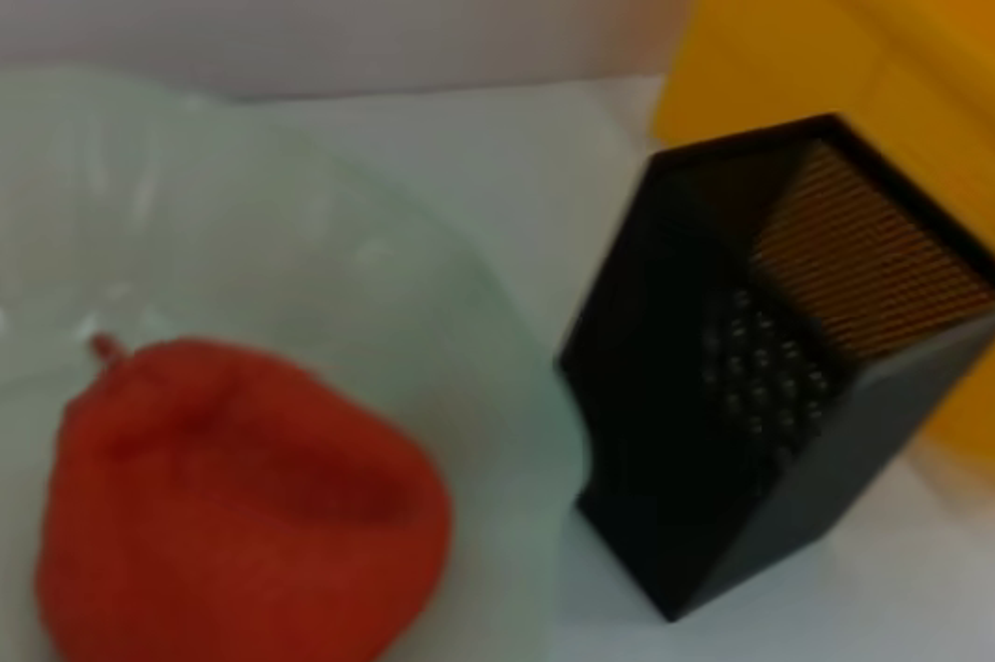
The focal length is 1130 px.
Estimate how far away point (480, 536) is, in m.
0.260
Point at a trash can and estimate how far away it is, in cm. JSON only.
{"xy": [934, 122], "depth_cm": 34.5}
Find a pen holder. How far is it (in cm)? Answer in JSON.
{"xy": [766, 386], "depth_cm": 25.2}
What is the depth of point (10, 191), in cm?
29.9
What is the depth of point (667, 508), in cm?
29.2
